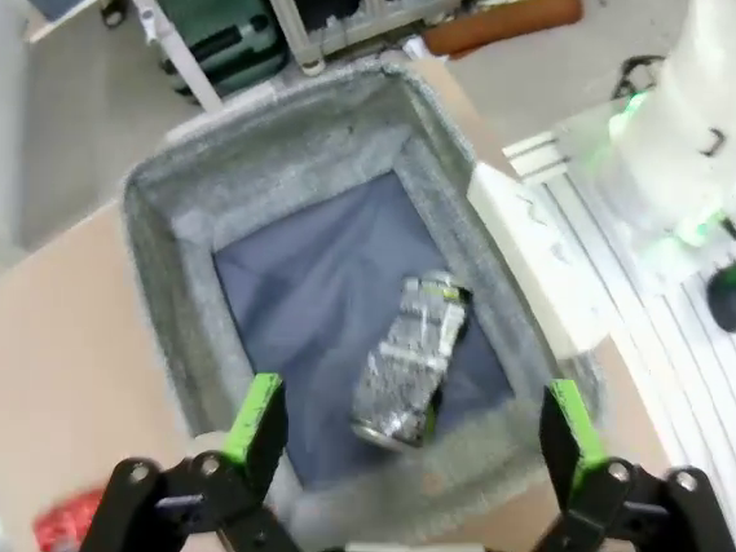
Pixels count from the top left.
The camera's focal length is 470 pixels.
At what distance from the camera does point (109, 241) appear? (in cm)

about 40.1 cm

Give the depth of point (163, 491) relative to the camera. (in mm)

about 91 mm

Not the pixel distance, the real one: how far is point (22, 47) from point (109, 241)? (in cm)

about 245.7 cm

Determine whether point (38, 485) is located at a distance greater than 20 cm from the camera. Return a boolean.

true

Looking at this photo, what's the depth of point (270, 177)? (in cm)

about 35.5 cm

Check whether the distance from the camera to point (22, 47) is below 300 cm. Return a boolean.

true

